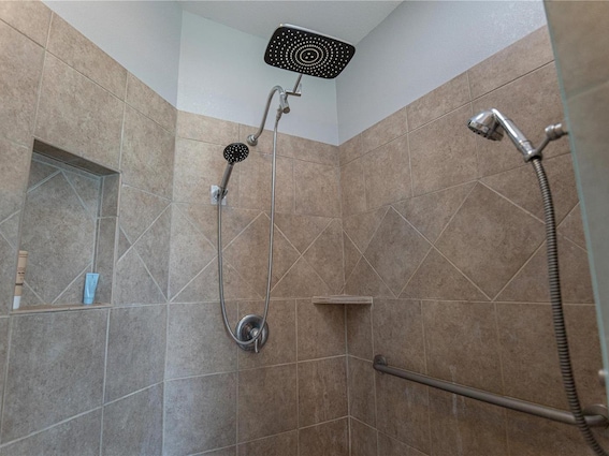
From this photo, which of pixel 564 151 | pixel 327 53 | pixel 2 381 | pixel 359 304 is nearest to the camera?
pixel 2 381

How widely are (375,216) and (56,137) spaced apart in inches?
46.6

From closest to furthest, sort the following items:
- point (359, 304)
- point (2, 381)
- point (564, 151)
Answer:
point (2, 381) → point (564, 151) → point (359, 304)

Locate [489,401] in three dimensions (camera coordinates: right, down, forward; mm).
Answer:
(532, 503, 925)

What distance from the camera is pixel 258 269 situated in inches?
54.1

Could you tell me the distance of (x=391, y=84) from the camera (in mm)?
1414

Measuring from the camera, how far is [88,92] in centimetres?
91

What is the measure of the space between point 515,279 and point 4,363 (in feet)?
4.34

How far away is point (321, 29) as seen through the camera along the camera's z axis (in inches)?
61.1

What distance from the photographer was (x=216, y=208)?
1.32m

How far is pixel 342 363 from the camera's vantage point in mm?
1515

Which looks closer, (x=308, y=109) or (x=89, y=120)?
(x=89, y=120)

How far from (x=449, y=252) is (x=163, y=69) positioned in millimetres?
1313

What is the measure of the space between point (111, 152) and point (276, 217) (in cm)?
71

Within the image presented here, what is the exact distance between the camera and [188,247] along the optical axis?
1251 mm

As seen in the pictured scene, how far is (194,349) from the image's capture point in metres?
1.21

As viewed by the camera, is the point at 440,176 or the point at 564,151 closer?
the point at 564,151

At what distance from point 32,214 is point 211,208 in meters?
0.59

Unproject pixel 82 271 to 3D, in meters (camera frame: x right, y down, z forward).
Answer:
(-0.72, 0.14, 0.98)

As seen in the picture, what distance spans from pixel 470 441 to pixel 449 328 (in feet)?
1.11

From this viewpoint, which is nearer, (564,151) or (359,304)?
(564,151)

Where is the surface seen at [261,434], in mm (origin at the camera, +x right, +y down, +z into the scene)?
(-180, 852, 1280)

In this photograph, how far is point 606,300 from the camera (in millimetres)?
404
